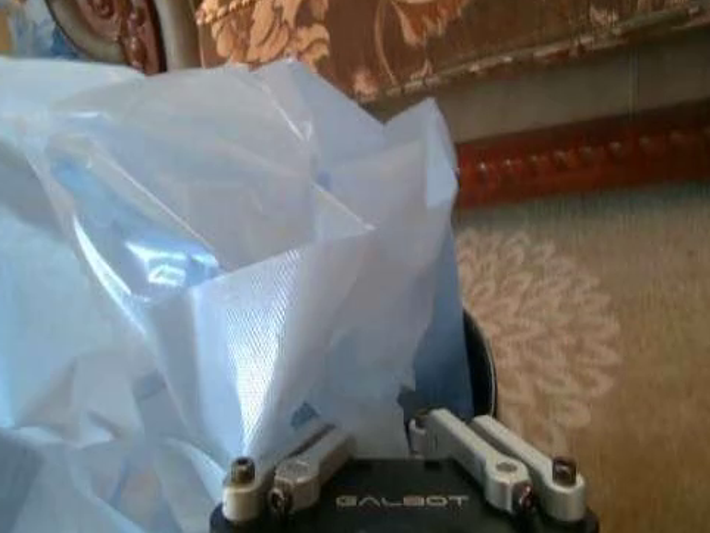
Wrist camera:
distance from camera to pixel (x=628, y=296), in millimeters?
about 673 millimeters
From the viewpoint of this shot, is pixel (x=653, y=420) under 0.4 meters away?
no
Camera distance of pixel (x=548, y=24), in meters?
about 0.584 meters
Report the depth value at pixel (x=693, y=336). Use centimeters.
about 59.6 centimeters
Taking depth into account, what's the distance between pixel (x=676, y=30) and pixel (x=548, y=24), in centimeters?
about 14.7 centimeters
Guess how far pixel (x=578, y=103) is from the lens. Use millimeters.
about 688 millimeters
